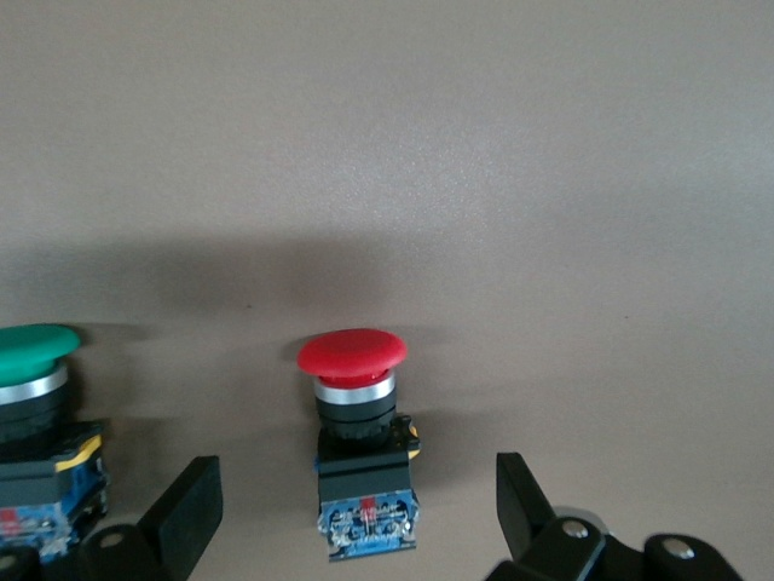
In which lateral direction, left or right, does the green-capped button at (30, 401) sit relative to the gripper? Left
